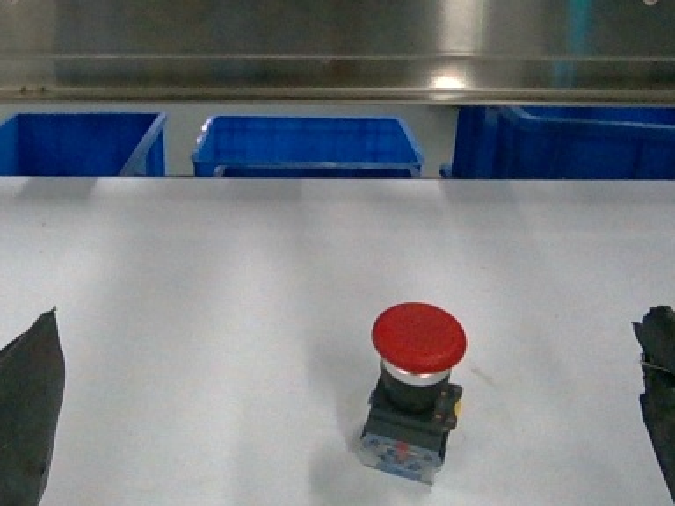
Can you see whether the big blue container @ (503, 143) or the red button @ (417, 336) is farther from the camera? big blue container
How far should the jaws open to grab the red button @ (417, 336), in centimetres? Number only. 4
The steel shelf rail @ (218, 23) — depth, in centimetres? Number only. 45
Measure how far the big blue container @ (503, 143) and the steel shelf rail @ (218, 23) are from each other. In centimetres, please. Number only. 49
